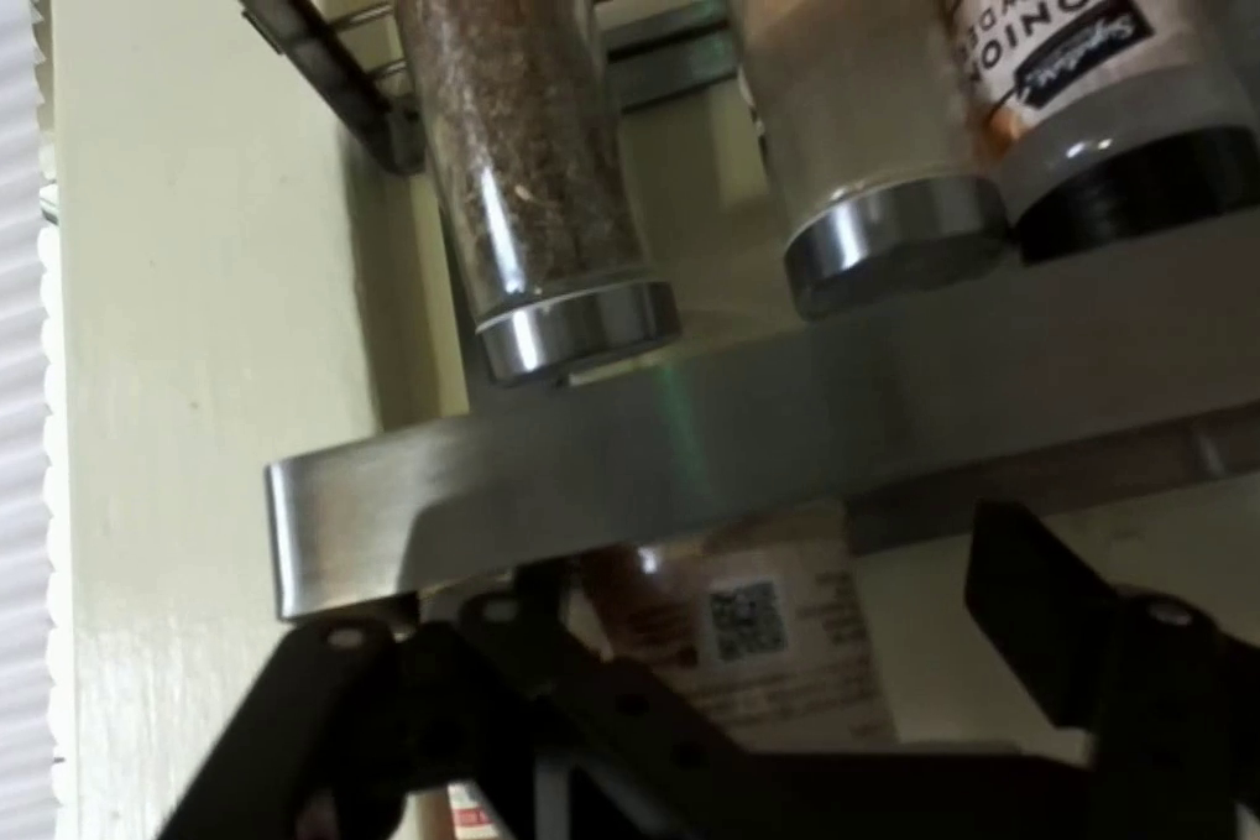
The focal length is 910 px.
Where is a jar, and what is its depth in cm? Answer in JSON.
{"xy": [569, 295], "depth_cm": 18.3}
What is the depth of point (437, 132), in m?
0.20
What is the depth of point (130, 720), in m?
0.21
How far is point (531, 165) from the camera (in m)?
0.18
